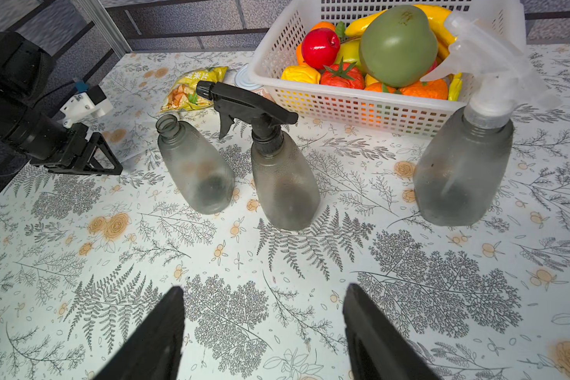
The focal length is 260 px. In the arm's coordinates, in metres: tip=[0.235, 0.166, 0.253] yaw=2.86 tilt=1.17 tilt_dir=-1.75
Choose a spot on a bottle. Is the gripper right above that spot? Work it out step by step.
Bottle: pixel (287, 190)
Where the gripper would land: (318, 356)
Error right in the picture ≈ -0.009 m
Error up in the picture ≈ 0.135 m
Picture right, in the arm's axes = (cos(yaw), sin(yaw)) = (cos(2.86), sin(2.86)) = (-0.961, 0.278)
Picture up, in the arm's axes = (-sin(yaw), cos(yaw)) = (-0.278, -0.961)
Move = error right × picture right + error up × picture up = -0.009 × (-0.961, 0.278) + 0.135 × (-0.278, -0.961) = (-0.029, -0.132) m
New position = tip + move = (0.235, 0.166) + (-0.029, -0.132) = (0.206, 0.034) m
Distance to move = √((-0.029)² + (-0.132)²) = 0.135 m
Lined up (within 0.02 m)? 0.135 ≥ 0.02, so no
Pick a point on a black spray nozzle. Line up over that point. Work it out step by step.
Black spray nozzle: pixel (238, 103)
Where the gripper would land: (318, 356)
Error right in the picture ≈ -0.033 m
Error up in the picture ≈ 0.157 m
Picture right, in the arm's axes = (cos(yaw), sin(yaw)) = (cos(2.86), sin(2.86)) = (-0.961, 0.278)
Picture up, in the arm's axes = (-sin(yaw), cos(yaw)) = (-0.278, -0.961)
Move = error right × picture right + error up × picture up = -0.033 × (-0.961, 0.278) + 0.157 × (-0.278, -0.961) = (-0.012, -0.160) m
New position = tip + move = (0.235, 0.166) + (-0.012, -0.160) = (0.223, 0.006) m
Distance to move = √((-0.012)² + (-0.160)²) = 0.160 m
Lined up already (within 0.02 m)? 0.160 ≥ 0.02, so no
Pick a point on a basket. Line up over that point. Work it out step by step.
Basket: pixel (385, 111)
Where the gripper would land: (318, 356)
Error right in the picture ≈ 0.130 m
Error up in the picture ≈ 0.248 m
Picture right, in the arm's axes = (cos(yaw), sin(yaw)) = (cos(2.86), sin(2.86)) = (-0.961, 0.278)
Picture up, in the arm's axes = (-sin(yaw), cos(yaw)) = (-0.278, -0.961)
Move = error right × picture right + error up × picture up = 0.130 × (-0.961, 0.278) + 0.248 × (-0.278, -0.961) = (-0.194, -0.202) m
New position = tip + move = (0.235, 0.166) + (-0.194, -0.202) = (0.041, -0.036) m
Distance to move = √((-0.194)² + (-0.202)²) = 0.280 m
Lined up already (within 0.02 m)? 0.280 ≥ 0.02, so no
